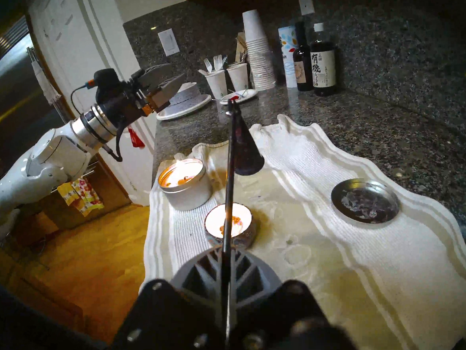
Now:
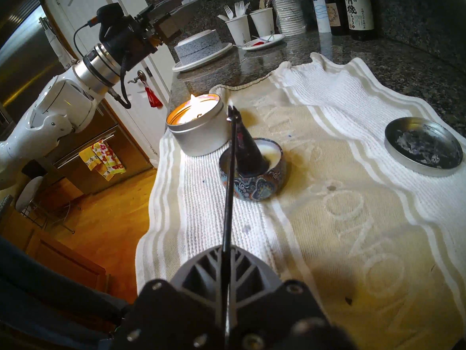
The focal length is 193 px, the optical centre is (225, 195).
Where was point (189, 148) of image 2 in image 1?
[177, 203]
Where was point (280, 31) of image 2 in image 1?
[253, 86]
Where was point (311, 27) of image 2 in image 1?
[280, 82]
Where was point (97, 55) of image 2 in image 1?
[94, 116]
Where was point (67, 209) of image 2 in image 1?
[42, 244]
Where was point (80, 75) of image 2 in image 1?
[77, 132]
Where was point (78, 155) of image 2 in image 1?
[57, 189]
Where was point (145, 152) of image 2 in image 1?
[123, 187]
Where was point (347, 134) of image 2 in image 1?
[303, 195]
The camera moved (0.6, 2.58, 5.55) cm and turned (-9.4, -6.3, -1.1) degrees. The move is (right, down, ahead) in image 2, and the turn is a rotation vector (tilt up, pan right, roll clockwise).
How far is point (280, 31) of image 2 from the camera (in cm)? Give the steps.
Same point in image 1: (253, 86)
Lens distortion: too large to triangulate
Estimated depth ≈ 62.3 cm
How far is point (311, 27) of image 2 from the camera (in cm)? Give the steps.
Same point in image 1: (280, 82)
Lens distortion: too large to triangulate
Estimated depth ≈ 59.3 cm
